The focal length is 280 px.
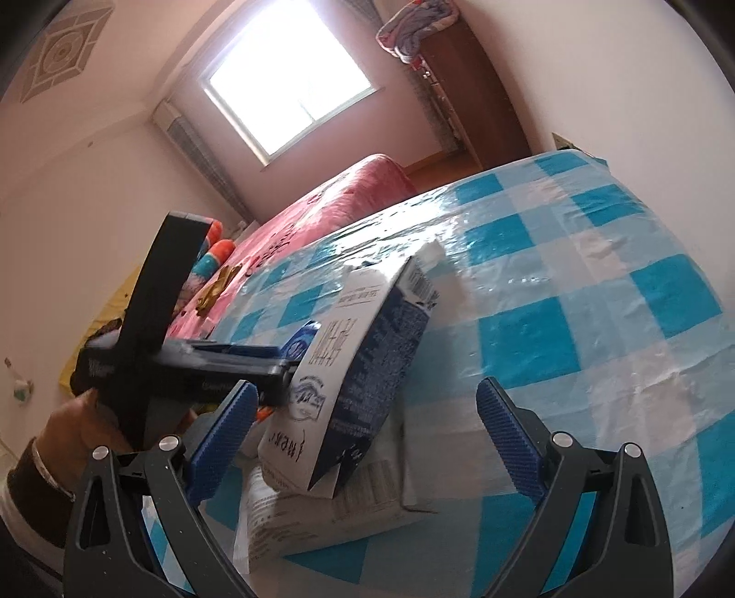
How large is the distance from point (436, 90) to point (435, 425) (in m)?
1.990

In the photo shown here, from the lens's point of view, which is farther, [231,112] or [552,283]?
[231,112]

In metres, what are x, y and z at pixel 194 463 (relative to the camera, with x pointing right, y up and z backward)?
(-0.051, -0.046, -0.060)

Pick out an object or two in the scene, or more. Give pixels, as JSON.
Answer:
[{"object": "milk carton", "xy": [359, 377]}]

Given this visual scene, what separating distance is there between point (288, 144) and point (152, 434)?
9.741 ft

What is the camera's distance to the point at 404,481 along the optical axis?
4.88 inches

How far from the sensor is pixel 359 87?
202.0cm

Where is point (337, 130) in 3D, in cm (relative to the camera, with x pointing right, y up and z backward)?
(-30.3, 162.9, -228.9)

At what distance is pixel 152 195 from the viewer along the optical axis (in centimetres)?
214.8

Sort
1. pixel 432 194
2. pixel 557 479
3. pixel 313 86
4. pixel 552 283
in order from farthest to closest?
pixel 313 86 > pixel 432 194 > pixel 552 283 > pixel 557 479

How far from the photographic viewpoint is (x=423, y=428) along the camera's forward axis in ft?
0.476

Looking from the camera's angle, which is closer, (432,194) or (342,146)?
(432,194)

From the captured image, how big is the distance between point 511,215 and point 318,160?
273.0 centimetres

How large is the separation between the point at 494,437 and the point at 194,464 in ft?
0.327

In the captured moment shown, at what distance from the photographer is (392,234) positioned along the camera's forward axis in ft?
1.076

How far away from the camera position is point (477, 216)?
0.847 feet

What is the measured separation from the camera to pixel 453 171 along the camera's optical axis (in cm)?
192.3

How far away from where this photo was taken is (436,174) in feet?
6.741
